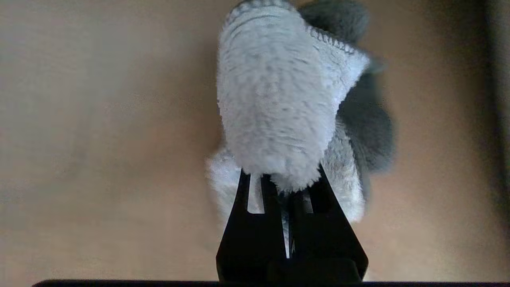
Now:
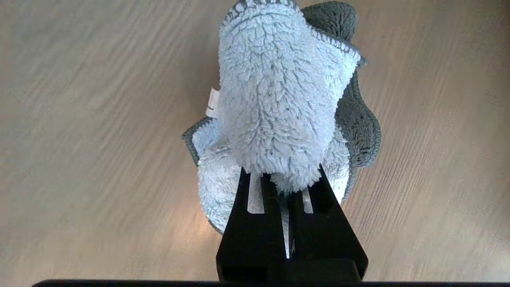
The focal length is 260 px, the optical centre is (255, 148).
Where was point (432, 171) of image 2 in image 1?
[381, 257]
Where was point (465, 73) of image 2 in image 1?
[411, 131]
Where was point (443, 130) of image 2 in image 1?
[390, 203]
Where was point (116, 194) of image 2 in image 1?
out of view
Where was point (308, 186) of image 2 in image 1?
on the gripper
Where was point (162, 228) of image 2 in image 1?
out of view
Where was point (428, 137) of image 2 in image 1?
[373, 215]
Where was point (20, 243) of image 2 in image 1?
out of view
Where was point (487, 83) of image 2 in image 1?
[437, 141]
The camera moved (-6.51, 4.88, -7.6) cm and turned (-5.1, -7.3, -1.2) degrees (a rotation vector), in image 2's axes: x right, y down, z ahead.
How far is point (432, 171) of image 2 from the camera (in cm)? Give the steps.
Match in image 1: (381, 257)
Lens distortion: small
Without the rotation = (381, 257) rotated by (5.1, 7.3, 1.2) degrees = (417, 240)
Disparity in y = 240 - 171 = 69 px
Pixels from centre = 240 - 148 = 92 px
Depth = (focal length * move down - pixels from centre * move ahead) / disparity = (260 * 4.88 - 92 * (-7.6)) / 69 = (1268.8 - (-699.2)) / 69 = 1968 / 69 = 28.5 cm
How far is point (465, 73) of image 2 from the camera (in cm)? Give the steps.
Match in image 1: (411, 131)
Lens distortion: small
Without the rotation = (411, 131) rotated by (5.1, 7.3, 1.2) degrees = (463, 109)
Disparity in y = 109 - 73 = 36 px
Pixels from centre = 109 - 148 = -39 px
Depth = (focal length * move down - pixels from centre * move ahead) / disparity = (260 * 4.88 - (-39) * (-7.6)) / 36 = (1268.8 - 296.4) / 36 = 972.4 / 36 = 27.0 cm
